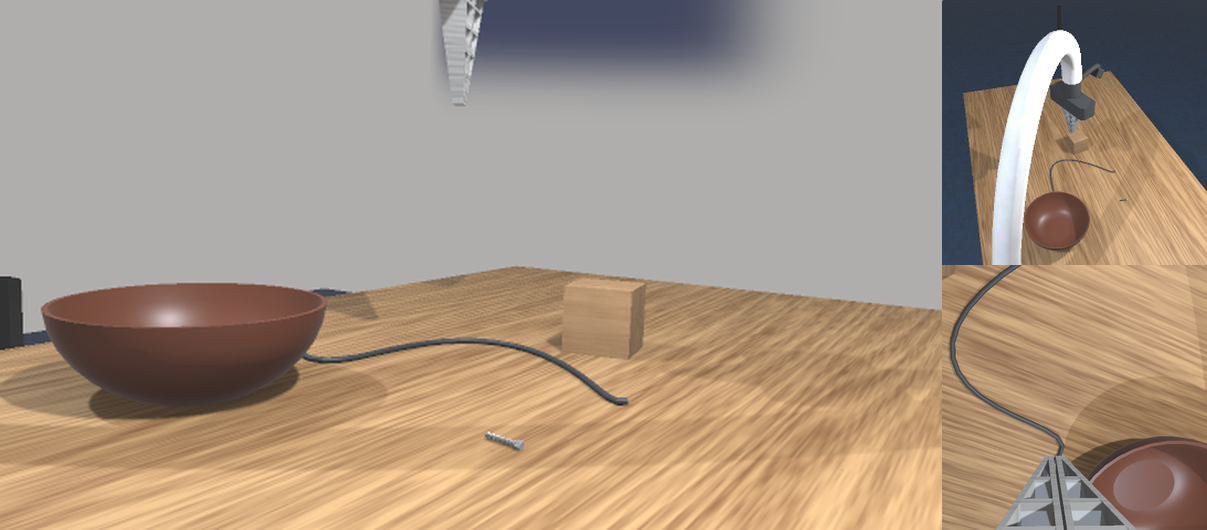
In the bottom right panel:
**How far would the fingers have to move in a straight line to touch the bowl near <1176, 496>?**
28.0 cm

